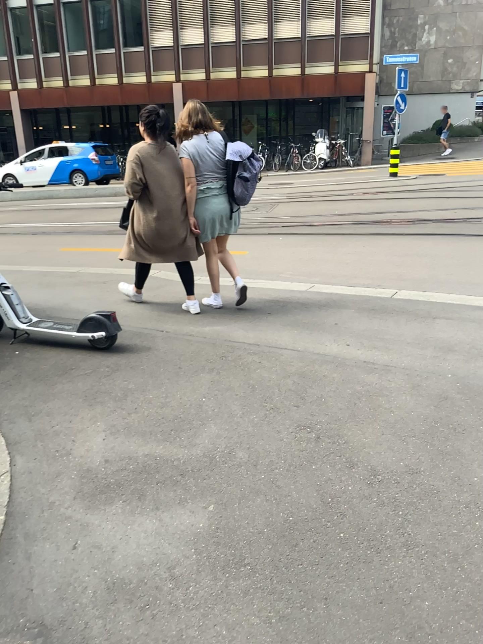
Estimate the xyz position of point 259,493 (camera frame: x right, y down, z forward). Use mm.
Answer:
(77, 735, 2213)

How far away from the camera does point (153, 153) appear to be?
4266 mm

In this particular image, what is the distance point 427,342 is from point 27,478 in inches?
102

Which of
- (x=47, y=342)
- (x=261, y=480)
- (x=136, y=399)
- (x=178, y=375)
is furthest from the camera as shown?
(x=47, y=342)

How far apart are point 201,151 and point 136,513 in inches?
115

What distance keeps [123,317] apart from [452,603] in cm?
337

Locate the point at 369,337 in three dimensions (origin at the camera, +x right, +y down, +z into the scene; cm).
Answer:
(91, 16, 378)

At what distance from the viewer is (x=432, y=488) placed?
7.15ft

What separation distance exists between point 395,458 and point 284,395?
2.56 feet

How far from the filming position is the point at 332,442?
254 centimetres

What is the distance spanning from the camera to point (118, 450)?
100 inches

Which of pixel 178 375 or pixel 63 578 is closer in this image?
pixel 63 578

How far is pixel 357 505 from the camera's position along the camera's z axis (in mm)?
2111

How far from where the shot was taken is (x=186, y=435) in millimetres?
2650

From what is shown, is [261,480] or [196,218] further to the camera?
[196,218]

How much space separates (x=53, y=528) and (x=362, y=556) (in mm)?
1161

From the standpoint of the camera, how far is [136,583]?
1.79 m

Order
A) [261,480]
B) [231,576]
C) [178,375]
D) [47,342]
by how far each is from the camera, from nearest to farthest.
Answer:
[231,576]
[261,480]
[178,375]
[47,342]

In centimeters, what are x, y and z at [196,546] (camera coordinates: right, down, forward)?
(-16, 84, 194)

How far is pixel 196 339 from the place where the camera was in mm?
3869

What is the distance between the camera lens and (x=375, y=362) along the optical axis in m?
3.37

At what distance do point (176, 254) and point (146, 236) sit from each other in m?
0.28

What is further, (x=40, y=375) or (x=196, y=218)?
(x=196, y=218)
